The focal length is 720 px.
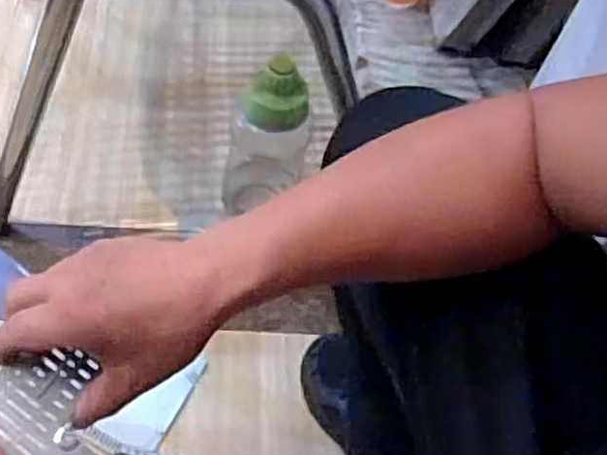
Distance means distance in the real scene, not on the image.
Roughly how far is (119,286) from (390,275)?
166mm

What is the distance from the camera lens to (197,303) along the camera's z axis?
38.9cm

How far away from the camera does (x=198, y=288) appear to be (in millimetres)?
391

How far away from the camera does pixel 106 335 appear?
0.375 meters

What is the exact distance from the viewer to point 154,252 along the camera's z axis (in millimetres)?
407

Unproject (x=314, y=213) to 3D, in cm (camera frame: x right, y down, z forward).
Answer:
(0.4, -0.8, 41.4)

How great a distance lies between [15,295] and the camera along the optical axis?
39.6cm

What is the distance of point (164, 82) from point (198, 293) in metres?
0.843

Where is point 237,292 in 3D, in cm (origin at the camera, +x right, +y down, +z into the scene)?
(-3.8, 3.6, 39.6)

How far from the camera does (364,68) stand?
1.124m

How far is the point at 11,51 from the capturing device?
114.5 cm

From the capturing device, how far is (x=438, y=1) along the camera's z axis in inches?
46.58

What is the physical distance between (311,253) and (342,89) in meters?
0.490

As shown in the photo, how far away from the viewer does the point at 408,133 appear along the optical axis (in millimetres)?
458

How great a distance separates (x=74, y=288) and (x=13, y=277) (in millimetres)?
601

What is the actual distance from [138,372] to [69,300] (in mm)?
57

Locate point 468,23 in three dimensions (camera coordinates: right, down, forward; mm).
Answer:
(241, -307, 1119)
